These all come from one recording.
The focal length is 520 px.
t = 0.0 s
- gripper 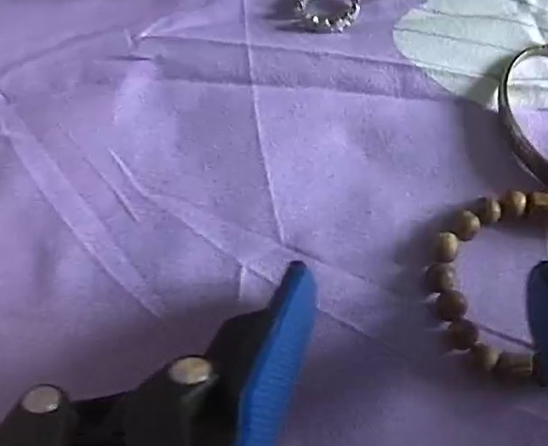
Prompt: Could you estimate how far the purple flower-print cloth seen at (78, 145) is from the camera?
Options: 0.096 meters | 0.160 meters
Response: 0.160 meters

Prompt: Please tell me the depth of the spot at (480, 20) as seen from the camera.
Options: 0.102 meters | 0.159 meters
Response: 0.159 meters

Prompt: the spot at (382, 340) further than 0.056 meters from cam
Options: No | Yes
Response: Yes

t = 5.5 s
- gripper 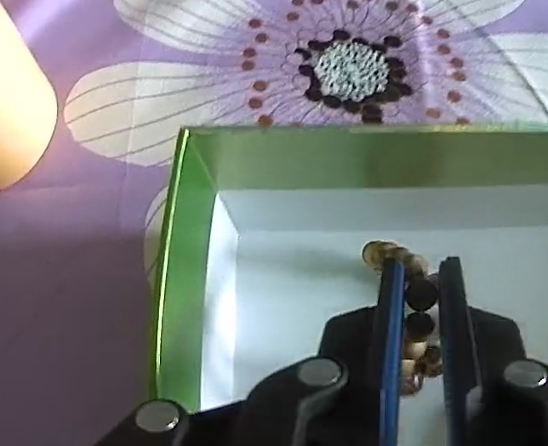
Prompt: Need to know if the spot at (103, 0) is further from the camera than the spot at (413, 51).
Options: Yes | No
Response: Yes

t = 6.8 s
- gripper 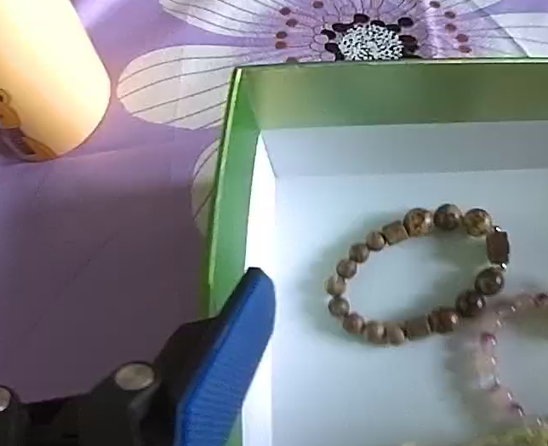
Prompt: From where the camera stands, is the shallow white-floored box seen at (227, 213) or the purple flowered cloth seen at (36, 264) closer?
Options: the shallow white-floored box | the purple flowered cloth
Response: the shallow white-floored box

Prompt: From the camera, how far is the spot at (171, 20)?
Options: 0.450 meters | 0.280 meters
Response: 0.280 meters

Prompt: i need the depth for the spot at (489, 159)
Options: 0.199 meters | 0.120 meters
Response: 0.199 meters

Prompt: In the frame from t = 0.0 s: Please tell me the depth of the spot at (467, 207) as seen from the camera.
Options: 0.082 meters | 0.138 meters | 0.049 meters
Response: 0.138 meters

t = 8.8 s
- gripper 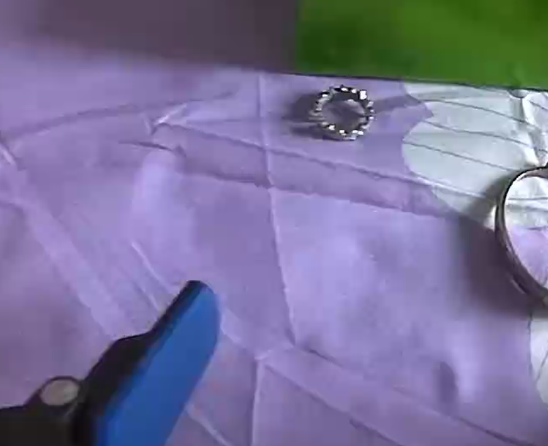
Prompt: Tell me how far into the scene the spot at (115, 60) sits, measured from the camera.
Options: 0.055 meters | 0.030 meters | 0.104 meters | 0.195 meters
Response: 0.195 meters

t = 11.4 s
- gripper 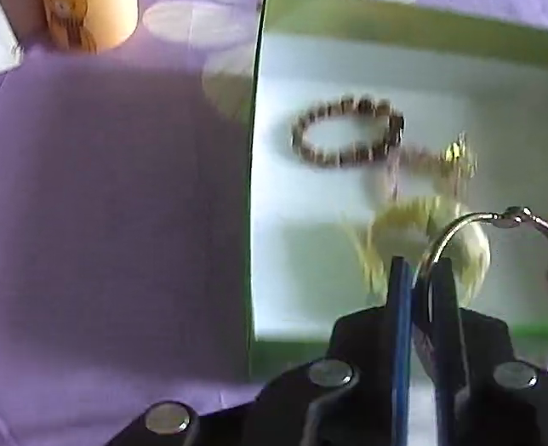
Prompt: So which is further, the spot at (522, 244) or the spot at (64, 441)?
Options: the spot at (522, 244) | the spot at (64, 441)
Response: the spot at (522, 244)

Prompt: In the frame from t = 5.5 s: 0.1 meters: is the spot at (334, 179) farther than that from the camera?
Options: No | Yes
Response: Yes

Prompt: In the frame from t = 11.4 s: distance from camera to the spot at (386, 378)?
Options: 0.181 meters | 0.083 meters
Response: 0.083 meters

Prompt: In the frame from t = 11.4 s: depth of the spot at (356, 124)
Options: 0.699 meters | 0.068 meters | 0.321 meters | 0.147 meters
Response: 0.321 meters

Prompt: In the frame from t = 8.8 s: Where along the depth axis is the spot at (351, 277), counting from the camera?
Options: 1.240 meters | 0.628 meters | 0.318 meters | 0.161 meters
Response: 0.161 meters

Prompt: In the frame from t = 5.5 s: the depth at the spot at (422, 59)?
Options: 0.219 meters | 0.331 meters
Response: 0.219 meters

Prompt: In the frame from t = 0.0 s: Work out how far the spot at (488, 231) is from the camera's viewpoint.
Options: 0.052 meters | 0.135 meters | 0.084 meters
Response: 0.135 meters

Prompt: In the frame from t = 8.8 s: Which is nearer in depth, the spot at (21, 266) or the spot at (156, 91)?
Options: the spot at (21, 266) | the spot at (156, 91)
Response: the spot at (21, 266)

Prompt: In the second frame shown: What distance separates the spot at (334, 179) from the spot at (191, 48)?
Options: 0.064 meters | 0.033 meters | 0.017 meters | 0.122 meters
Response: 0.122 meters

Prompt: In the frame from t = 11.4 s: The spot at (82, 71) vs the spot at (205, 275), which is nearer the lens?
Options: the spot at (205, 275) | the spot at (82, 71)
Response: the spot at (205, 275)

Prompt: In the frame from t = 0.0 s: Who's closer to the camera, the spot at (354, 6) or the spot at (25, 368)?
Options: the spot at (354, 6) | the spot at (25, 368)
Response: the spot at (25, 368)

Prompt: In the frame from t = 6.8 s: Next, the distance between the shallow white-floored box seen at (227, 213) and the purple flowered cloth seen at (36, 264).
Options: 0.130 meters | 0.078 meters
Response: 0.130 meters

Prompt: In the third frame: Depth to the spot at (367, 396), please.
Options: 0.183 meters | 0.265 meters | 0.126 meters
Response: 0.183 meters

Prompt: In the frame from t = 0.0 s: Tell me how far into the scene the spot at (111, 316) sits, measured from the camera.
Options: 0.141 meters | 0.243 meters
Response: 0.141 meters

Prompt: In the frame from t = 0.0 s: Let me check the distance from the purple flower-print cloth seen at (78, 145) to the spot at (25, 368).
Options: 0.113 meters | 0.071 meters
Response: 0.071 meters

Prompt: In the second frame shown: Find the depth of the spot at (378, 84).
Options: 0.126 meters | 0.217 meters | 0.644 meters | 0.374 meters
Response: 0.217 meters

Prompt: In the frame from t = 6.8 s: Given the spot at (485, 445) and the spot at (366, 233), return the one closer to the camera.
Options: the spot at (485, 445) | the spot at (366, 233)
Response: the spot at (485, 445)

